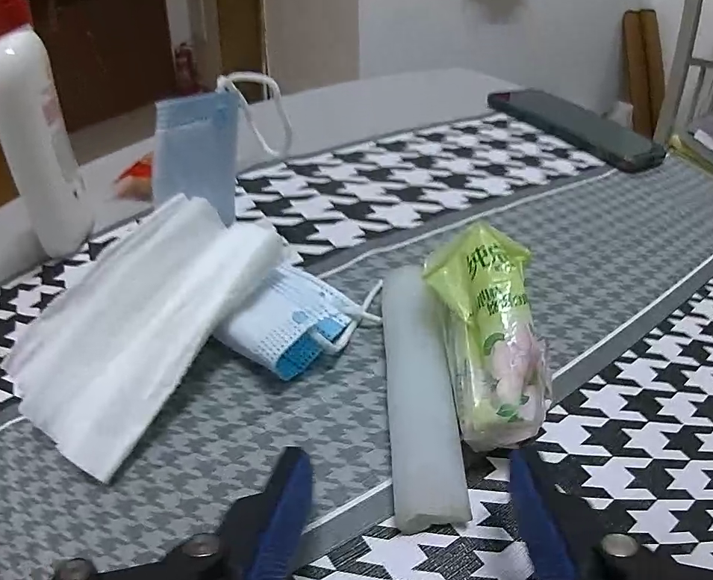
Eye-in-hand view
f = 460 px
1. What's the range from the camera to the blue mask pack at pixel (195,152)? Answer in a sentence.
In this image, the depth of the blue mask pack at pixel (195,152) is roughly 18.0 centimeters.
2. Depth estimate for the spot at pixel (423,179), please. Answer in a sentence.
Seen from the camera, the spot at pixel (423,179) lies at a depth of 28.3 centimeters.
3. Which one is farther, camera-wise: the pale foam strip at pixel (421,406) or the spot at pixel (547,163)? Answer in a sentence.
Of the pale foam strip at pixel (421,406) and the spot at pixel (547,163), the more remote from the camera is the spot at pixel (547,163).
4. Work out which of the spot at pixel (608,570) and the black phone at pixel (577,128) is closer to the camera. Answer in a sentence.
Of the spot at pixel (608,570) and the black phone at pixel (577,128), the lower depth value goes to the spot at pixel (608,570).
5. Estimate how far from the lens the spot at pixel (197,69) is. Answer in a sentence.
The spot at pixel (197,69) appears at a camera distance of 308.3 centimeters.
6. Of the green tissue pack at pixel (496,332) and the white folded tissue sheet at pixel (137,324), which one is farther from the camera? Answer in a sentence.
When the white folded tissue sheet at pixel (137,324) and the green tissue pack at pixel (496,332) are compared by camera distance, the farther is the white folded tissue sheet.
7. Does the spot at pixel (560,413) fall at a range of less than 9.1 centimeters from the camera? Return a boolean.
False
